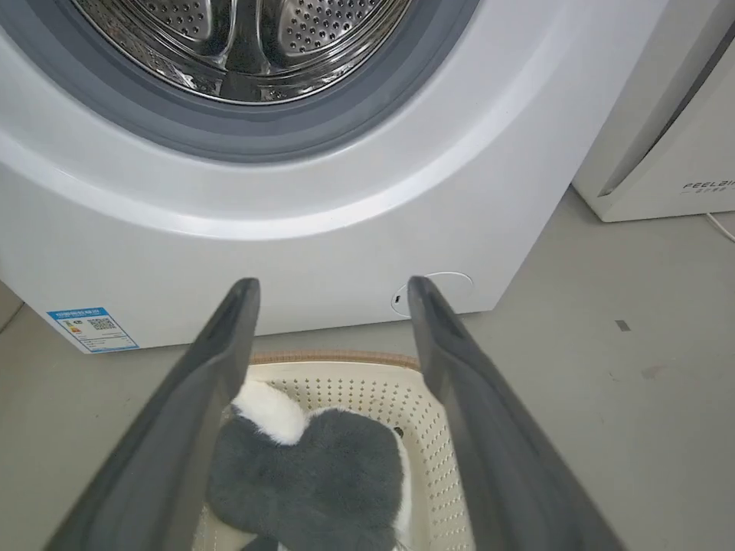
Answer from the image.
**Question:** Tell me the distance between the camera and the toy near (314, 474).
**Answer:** Roughly 36 centimetres.

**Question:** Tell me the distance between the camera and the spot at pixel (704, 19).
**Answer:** Roughly 50 centimetres.

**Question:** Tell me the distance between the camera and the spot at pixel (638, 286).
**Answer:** Roughly 68 centimetres.

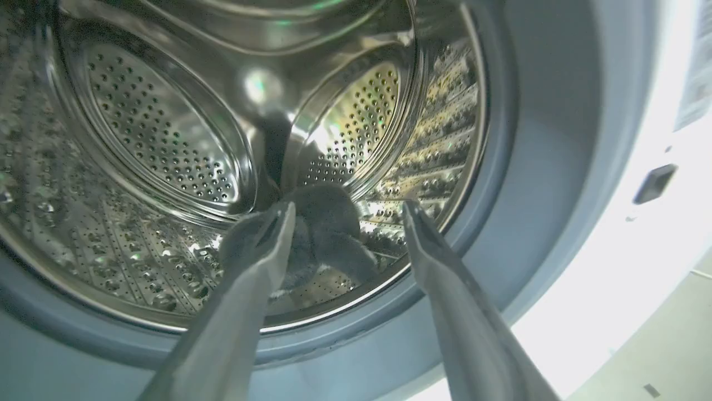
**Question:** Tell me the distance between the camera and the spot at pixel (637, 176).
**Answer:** Roughly 13 centimetres.

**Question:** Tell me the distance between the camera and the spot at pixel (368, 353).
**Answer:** Roughly 22 centimetres.

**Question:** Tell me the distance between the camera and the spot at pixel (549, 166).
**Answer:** Roughly 15 centimetres.

